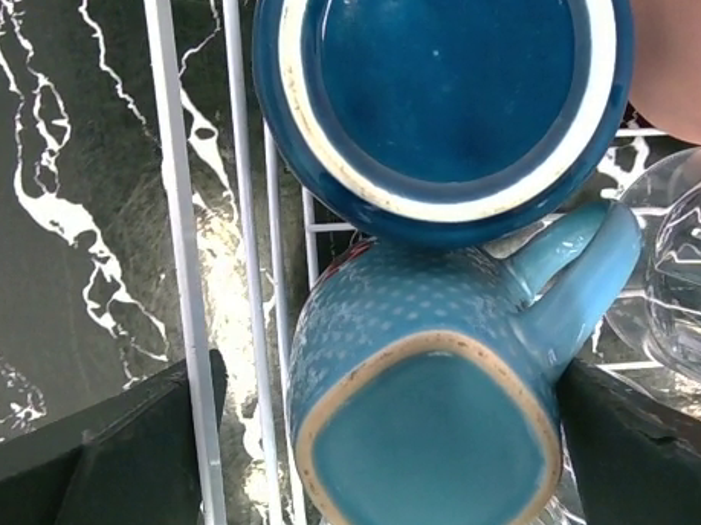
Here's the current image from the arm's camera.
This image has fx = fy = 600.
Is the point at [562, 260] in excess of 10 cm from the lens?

Yes

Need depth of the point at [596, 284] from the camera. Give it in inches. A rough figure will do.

6 in

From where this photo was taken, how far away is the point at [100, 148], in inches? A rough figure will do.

9 in

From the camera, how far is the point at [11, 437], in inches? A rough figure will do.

10 in

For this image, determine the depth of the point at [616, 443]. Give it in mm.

107 mm

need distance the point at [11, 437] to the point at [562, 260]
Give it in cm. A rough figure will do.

23 cm

